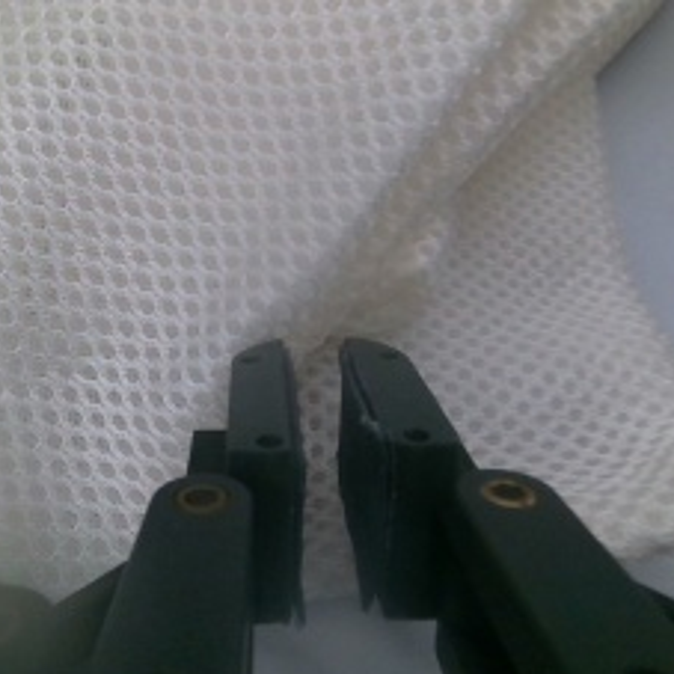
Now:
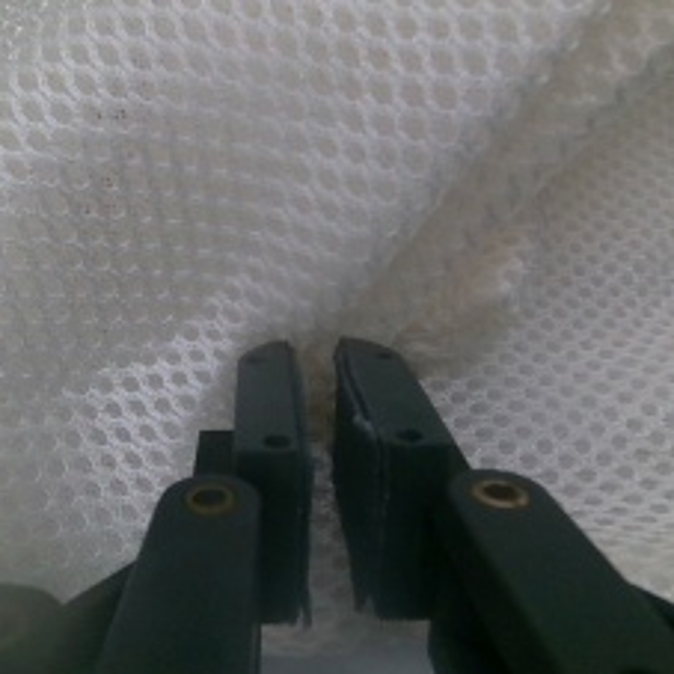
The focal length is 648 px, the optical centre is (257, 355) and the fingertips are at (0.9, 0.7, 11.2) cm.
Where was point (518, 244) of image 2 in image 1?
[434, 227]
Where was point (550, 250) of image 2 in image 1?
[466, 237]
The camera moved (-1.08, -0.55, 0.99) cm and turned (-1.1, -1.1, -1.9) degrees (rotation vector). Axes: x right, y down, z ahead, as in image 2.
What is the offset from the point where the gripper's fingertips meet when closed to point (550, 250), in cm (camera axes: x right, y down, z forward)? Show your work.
Match in image 1: (466, 237)
Lens distortion: small
With the camera's turn undone = (466, 237) rotated by (1.1, 1.1, 1.9) degrees = (485, 231)
Disparity in x = 485 - 550 = -65 px
Pixels from centre = 485 - 257 = 228 px
Depth = (focal length · move right - pixels from centre · move ahead) / disparity = (648 · (-1.08) - 228 · 0.99) / (-65) = (-699.84 - 225.72) / (-65) = -925.56 / (-65) = 14.2 cm
Right of the camera = (x - centre x) · depth / focal length = (550 - 257) · 14.2 / 648 = 6.4 cm
Down from the camera = (y - centre y) · depth / focal length = (250 - 355) · 14.2 / 648 = -2.3 cm
From the fingertips = (right, down, depth) - fingertips = (6.4, -2.3, 14.2) - (0.9, 0.7, 11.2) = (5.5, -3.0, 3.0) cm
Would closing now pinch that exact spot? no
